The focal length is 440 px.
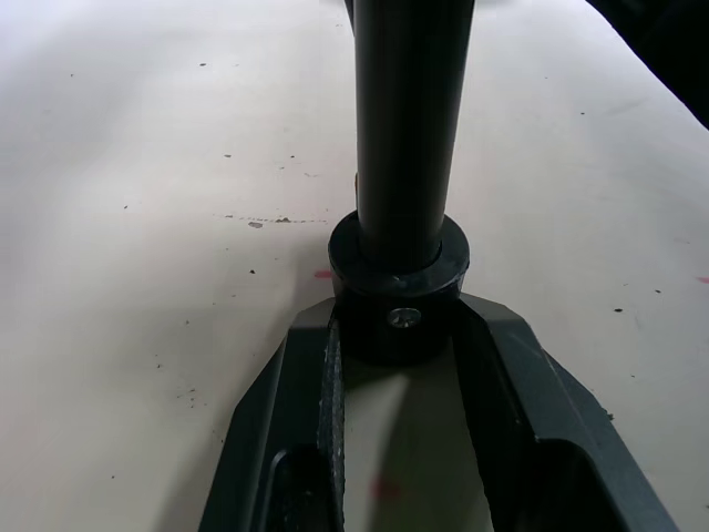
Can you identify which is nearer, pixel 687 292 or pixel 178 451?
pixel 178 451

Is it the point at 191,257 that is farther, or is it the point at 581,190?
the point at 581,190

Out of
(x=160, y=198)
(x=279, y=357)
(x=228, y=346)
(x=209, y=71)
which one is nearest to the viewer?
(x=279, y=357)

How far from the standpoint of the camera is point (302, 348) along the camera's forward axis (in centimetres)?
7.2

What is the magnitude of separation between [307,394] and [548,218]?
0.101 meters

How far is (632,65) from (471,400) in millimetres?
207

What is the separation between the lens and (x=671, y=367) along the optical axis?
3.88 inches

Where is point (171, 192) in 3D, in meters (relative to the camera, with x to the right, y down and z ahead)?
(-0.060, -0.023, 0.143)

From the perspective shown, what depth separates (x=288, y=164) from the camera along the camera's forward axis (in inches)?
6.03

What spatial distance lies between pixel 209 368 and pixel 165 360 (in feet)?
0.036

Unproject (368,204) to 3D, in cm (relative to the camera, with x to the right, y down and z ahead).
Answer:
(0.2, -1.0, 7.5)

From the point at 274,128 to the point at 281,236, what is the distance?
0.064 meters

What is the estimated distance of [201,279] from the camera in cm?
11.7

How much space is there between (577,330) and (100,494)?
0.357ft

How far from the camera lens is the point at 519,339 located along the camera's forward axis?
0.071 m

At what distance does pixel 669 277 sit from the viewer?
117 millimetres

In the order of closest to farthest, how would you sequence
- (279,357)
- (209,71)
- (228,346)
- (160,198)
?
(279,357)
(228,346)
(160,198)
(209,71)

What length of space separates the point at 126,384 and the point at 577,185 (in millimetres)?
145

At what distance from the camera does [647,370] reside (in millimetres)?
98

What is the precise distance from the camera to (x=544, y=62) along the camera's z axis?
210mm

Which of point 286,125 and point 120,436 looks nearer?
point 120,436

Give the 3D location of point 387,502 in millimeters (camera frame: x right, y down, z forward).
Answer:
(6, 45, 80)

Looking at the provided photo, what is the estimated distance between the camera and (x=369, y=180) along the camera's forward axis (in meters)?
0.071
